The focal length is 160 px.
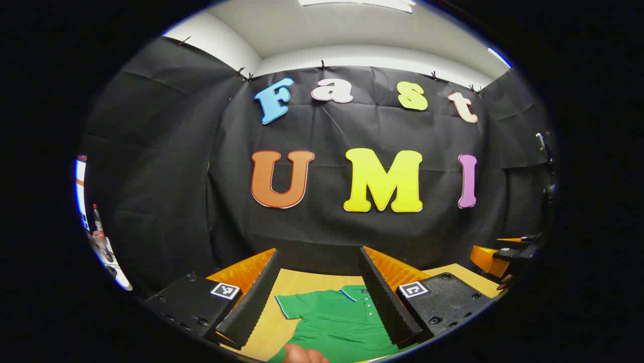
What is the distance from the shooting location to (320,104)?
769 mm

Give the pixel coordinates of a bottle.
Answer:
(98, 224)

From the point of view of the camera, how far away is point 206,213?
0.643 m

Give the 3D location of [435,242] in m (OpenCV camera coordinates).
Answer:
(0.484, 0.292, 0.517)

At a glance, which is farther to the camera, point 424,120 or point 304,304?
point 424,120

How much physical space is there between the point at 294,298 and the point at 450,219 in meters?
0.687

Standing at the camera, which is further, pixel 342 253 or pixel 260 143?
pixel 260 143

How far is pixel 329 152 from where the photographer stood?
70.4 cm

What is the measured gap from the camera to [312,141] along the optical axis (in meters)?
0.728

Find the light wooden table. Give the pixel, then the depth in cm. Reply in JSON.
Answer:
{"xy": [312, 280], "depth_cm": 53.5}

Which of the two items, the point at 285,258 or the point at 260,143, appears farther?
the point at 260,143

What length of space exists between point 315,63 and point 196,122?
35.32 inches

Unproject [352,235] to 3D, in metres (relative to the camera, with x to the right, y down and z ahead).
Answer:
(0.122, 0.244, 0.603)

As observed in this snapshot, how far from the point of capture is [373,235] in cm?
58.8

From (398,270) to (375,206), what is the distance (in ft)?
1.805

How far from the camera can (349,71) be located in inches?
31.11

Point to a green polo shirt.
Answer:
(338, 323)

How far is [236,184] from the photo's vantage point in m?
0.689

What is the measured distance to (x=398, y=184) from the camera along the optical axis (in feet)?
2.024

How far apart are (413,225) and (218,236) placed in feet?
2.976
